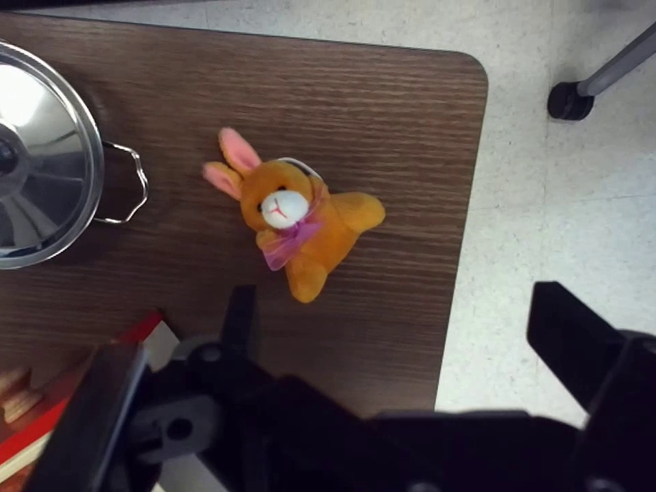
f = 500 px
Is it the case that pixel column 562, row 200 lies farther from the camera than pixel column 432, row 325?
Yes.
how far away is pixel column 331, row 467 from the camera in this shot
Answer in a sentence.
That's 7.9 cm.
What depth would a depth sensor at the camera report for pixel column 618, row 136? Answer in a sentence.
It's roughly 94.7 cm from the lens.
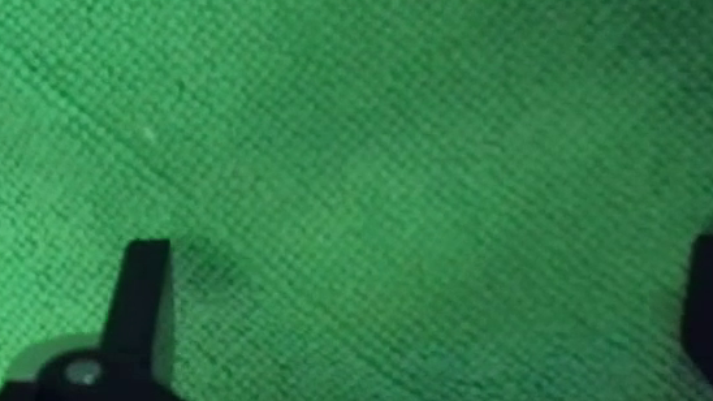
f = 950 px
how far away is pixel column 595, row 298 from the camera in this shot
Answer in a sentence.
That's 16.8 cm.
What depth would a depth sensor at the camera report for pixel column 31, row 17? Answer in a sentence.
It's roughly 15.9 cm from the lens.
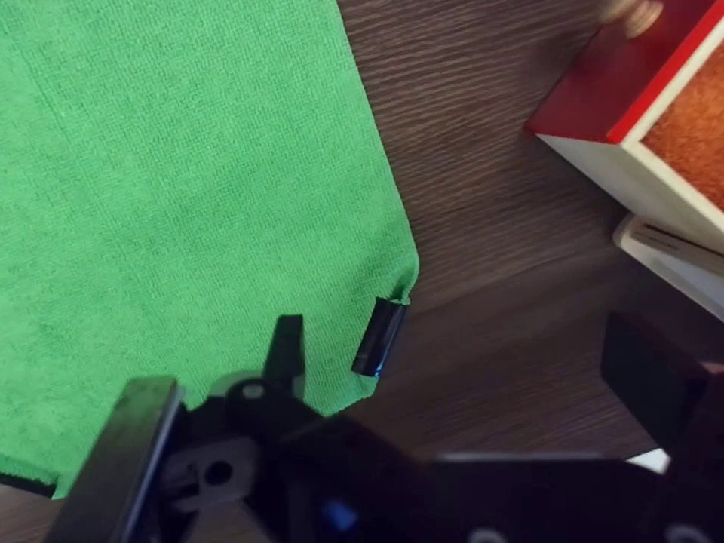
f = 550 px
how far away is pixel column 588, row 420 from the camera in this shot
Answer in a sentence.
That's 36.5 cm.
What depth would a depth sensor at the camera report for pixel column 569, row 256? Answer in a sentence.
It's roughly 32.4 cm from the lens.
